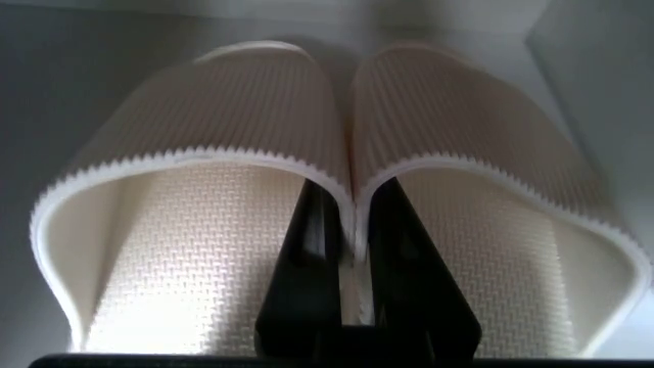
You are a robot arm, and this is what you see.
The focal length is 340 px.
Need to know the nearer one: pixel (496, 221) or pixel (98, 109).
Pixel (496, 221)
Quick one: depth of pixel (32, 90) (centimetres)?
21.8 centimeters
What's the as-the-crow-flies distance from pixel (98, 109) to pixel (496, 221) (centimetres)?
24.5 centimeters
